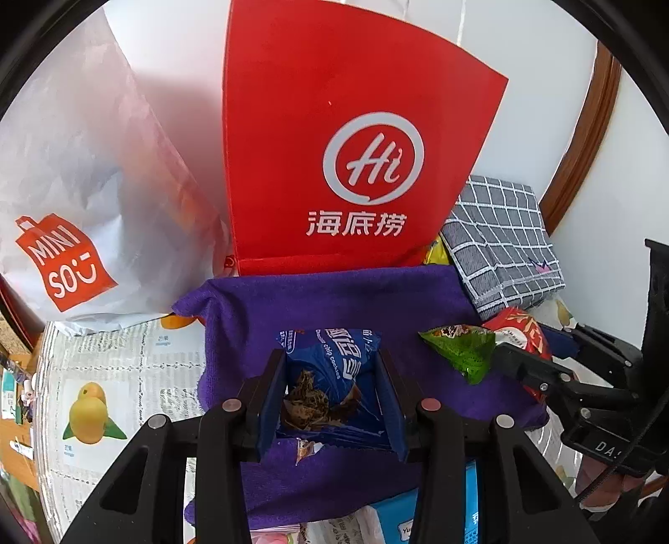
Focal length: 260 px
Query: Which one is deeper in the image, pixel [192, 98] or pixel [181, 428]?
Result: pixel [192, 98]
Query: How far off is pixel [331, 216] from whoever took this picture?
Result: 21 centimeters
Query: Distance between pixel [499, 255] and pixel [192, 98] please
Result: 42 centimeters
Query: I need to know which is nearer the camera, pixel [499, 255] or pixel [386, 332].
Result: pixel [386, 332]
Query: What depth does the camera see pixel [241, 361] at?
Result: 21 centimeters
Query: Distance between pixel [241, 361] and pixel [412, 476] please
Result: 17 centimeters
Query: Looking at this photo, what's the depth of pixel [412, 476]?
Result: 15 centimeters
